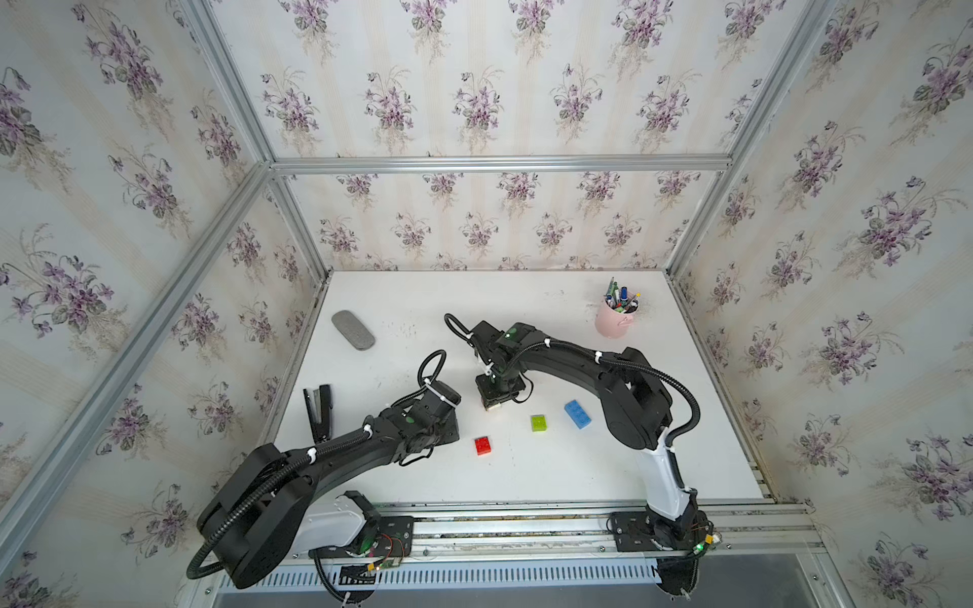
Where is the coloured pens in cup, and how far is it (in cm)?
(617, 298), 102.7 cm
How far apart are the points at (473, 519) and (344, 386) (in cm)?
44.8
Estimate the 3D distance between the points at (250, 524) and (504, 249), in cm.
95.2
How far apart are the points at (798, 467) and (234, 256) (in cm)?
133.3
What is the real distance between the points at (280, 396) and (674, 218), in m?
1.24
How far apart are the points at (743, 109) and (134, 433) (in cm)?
139.7
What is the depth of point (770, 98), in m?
0.83
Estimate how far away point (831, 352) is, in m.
0.73
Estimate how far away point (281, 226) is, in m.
1.05
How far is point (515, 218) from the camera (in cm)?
112.3
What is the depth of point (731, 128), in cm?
92.2
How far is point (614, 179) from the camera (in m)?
1.03
